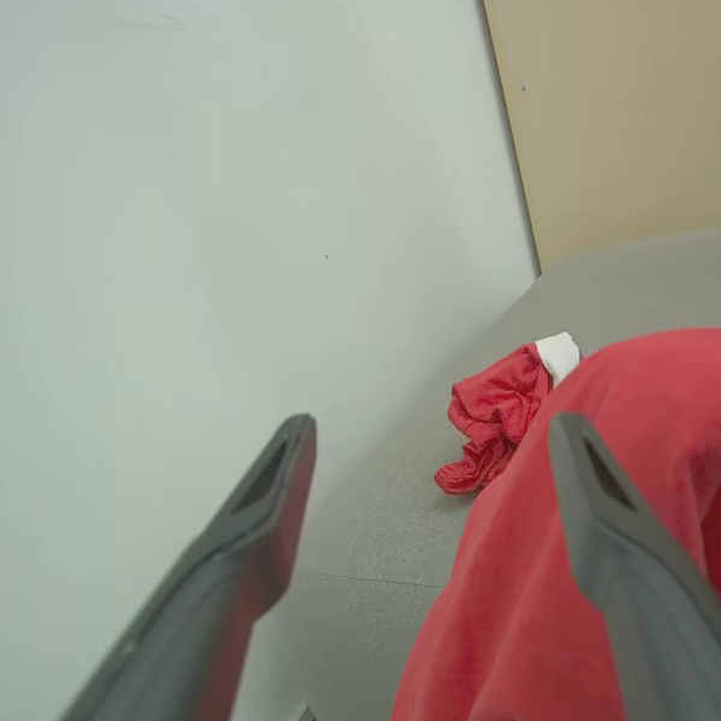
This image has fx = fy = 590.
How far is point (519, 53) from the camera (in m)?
1.112
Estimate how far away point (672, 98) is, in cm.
104.9
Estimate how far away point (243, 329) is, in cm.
68.8
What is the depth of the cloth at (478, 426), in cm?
52.3
